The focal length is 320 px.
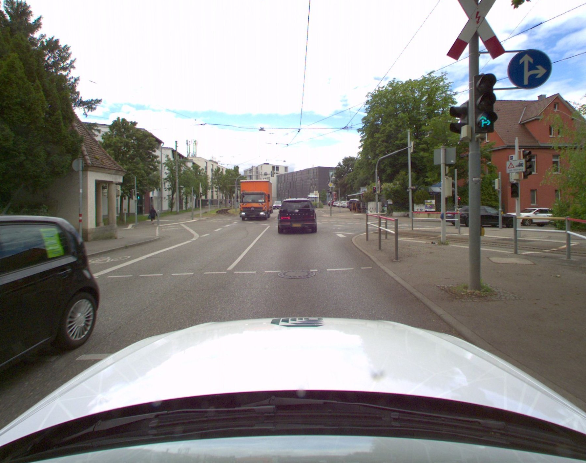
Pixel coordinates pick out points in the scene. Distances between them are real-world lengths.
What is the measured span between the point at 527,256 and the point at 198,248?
9434mm

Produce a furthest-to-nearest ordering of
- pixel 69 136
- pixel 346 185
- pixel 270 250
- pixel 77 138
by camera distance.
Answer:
pixel 346 185, pixel 77 138, pixel 69 136, pixel 270 250

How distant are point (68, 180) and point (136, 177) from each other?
55.0 feet

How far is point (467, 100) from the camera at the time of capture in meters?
4.86

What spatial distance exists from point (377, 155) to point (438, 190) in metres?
11.4

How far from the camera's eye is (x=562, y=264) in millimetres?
6536

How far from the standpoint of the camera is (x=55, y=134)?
10.6 m

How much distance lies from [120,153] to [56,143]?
66.3 feet

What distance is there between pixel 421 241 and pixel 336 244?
281 cm

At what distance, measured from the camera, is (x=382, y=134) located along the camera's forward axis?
136 ft

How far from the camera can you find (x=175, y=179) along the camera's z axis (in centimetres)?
4632

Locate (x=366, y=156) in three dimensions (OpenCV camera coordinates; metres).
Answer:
(10.40, -10.43, 43.89)

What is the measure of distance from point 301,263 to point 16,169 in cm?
956

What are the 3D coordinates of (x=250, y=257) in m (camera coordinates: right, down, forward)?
(-1.16, 0.68, 8.75)

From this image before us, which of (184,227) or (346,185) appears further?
(346,185)

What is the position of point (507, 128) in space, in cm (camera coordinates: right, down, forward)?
(2151, -1025, 3104)

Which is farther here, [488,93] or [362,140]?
[362,140]

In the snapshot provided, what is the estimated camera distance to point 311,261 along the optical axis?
785 centimetres

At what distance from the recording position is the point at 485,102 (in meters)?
4.52

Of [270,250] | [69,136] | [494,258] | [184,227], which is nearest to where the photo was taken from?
[494,258]

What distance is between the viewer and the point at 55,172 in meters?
10.8

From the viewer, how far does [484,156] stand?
94.4 feet

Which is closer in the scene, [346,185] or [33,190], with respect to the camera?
[33,190]
